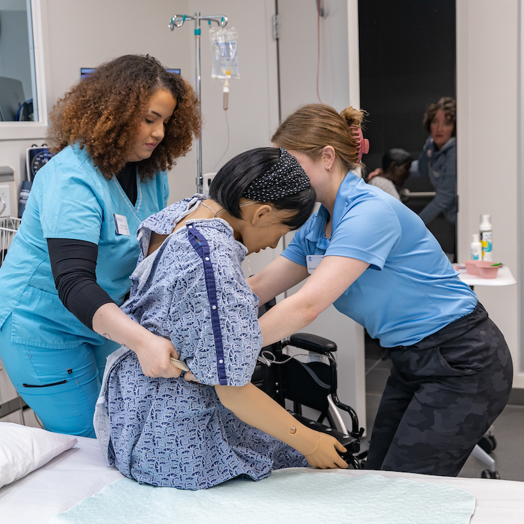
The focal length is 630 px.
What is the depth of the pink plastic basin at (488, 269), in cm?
284.8
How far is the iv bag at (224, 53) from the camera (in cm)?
298.4
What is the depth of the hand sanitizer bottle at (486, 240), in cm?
304.5
